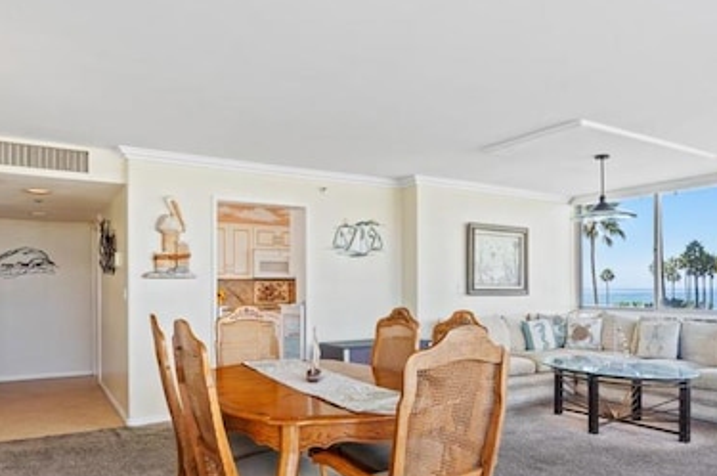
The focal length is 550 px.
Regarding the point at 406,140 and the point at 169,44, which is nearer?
the point at 169,44

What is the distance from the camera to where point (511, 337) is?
623 centimetres

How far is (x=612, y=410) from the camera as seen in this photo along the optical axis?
5067 millimetres

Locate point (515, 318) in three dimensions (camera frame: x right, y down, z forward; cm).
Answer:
(187, 97, 643)

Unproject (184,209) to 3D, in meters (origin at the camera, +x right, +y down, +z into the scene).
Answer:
(-1.58, -0.24, 5.15)

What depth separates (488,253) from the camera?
6752 millimetres

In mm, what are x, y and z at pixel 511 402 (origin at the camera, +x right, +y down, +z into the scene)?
(1566, 1684, 5436)

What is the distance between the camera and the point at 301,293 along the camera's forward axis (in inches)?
230

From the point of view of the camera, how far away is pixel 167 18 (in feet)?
8.78

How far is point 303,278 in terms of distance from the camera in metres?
5.86

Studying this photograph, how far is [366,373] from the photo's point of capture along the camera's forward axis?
10.1 ft

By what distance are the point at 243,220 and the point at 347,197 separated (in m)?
1.66

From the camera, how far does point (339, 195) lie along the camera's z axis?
6099 mm

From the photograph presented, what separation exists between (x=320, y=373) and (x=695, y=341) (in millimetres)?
4386

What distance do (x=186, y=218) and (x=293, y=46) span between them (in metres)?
2.63

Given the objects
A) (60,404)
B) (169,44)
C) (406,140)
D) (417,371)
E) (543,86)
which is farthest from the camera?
(60,404)

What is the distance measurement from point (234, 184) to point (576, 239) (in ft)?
15.8

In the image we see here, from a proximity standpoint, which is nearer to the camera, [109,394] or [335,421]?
[335,421]

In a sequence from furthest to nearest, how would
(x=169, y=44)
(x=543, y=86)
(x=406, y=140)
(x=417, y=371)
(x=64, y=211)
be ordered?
(x=64, y=211), (x=406, y=140), (x=543, y=86), (x=169, y=44), (x=417, y=371)

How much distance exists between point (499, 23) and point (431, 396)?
187 centimetres

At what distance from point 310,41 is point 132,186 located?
2.73m

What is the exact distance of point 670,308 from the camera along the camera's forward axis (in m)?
6.52

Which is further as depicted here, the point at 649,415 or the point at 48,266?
the point at 48,266
